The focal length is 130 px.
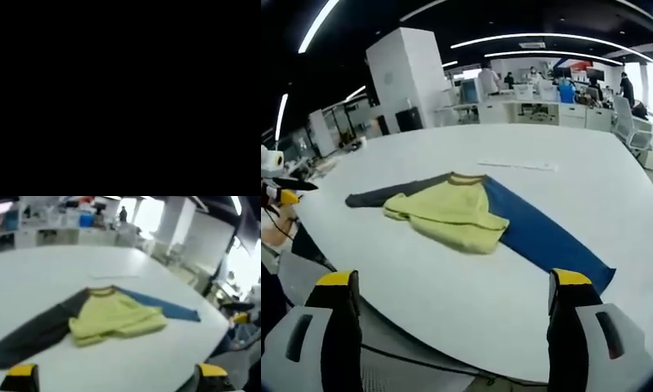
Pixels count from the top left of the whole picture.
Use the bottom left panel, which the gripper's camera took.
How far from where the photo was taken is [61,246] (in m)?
0.94

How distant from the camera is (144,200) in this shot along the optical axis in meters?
4.97

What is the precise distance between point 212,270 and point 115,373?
3236 millimetres

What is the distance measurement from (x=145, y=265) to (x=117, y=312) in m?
0.65

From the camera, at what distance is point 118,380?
265mm

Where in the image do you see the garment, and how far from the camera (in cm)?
(113,317), 43.8 cm

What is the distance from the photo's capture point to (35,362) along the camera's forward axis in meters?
0.22

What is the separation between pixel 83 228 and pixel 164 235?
10.361 ft

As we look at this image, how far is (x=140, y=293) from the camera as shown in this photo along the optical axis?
0.64 meters

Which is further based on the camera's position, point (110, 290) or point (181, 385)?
point (110, 290)

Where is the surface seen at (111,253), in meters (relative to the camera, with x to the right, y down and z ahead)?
(-0.152, -0.348, 1.070)

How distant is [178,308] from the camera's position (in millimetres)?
633

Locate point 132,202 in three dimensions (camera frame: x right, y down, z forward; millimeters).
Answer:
(244, -4490, 5298)

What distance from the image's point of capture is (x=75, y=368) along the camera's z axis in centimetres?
25.4

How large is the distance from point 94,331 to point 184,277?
3.68 metres

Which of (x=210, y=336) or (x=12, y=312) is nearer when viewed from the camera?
(x=12, y=312)

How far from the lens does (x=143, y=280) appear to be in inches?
30.55

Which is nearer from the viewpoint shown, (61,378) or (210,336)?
(61,378)
